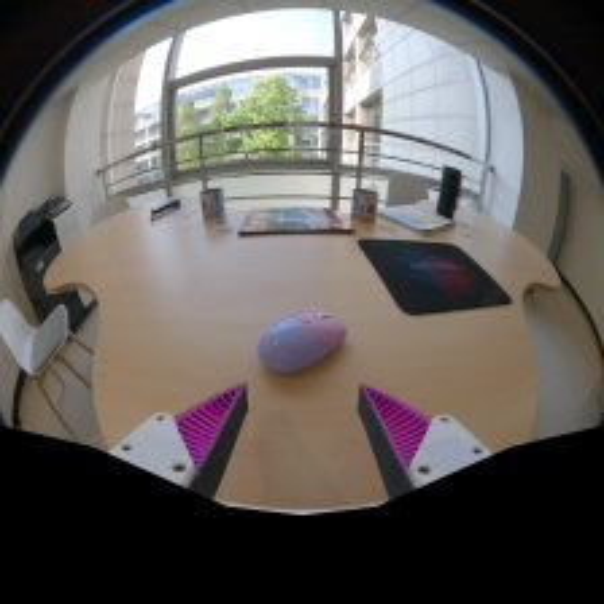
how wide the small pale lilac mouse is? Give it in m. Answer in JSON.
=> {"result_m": 0.056}
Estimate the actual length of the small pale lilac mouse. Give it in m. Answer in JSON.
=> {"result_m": 0.085}
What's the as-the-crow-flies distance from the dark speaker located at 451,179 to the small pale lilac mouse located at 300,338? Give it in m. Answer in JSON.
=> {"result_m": 0.853}
